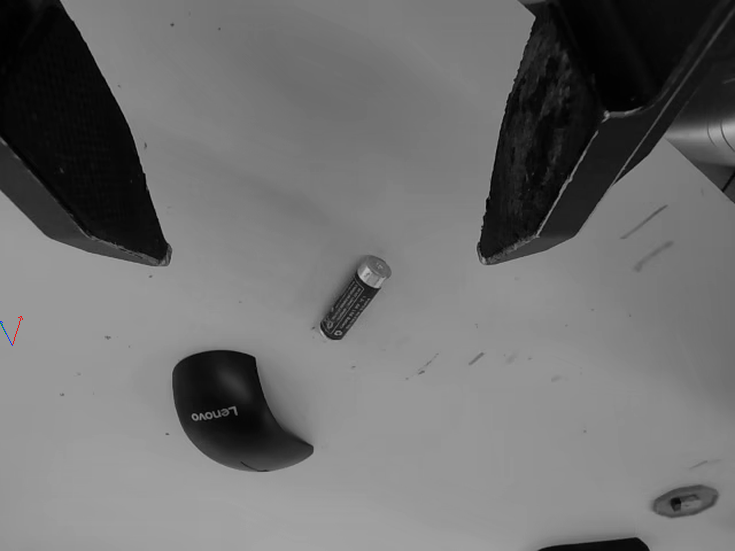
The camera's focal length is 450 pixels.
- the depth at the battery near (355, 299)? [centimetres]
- 21.2 cm
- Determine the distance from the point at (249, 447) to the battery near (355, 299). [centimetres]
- 11.8 cm
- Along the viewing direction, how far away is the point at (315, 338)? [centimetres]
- 24.1 cm
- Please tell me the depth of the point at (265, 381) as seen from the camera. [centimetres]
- 26.2 cm
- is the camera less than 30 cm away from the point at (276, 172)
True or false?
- true
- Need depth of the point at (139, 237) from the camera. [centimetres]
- 9.0 cm
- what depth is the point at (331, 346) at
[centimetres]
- 24.5 cm
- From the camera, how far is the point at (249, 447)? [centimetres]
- 25.8 cm
